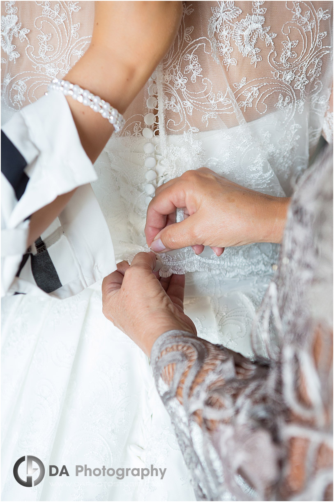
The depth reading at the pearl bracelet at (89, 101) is 37 cm.
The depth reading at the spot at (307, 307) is 29 cm.
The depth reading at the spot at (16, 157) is 35 cm.
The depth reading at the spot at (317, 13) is 44 cm.
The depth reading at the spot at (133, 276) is 46 cm.
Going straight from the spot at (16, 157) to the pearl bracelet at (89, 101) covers 8 cm.
